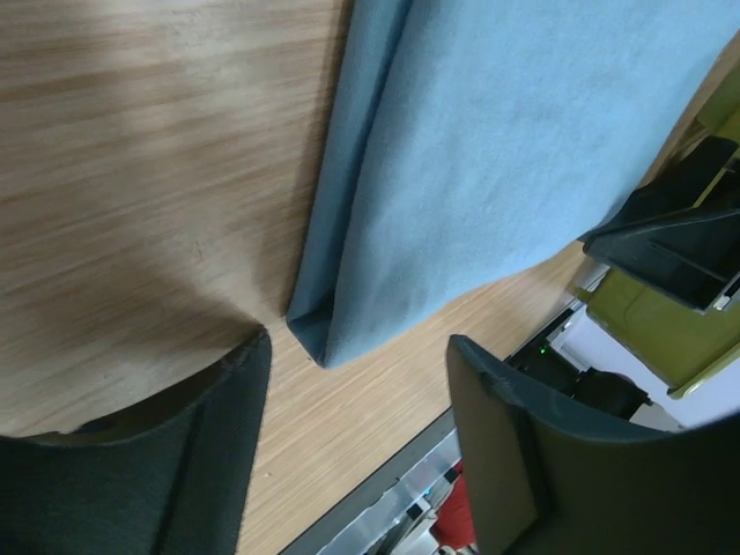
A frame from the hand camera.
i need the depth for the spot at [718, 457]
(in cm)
about 3.8 cm
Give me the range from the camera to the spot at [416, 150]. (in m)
about 0.116 m
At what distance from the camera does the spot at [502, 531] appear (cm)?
about 8.6 cm
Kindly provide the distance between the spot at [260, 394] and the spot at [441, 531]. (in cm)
about 117.2 cm
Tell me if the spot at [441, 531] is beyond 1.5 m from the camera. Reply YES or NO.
NO
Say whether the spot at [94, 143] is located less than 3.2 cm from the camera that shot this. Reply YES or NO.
NO
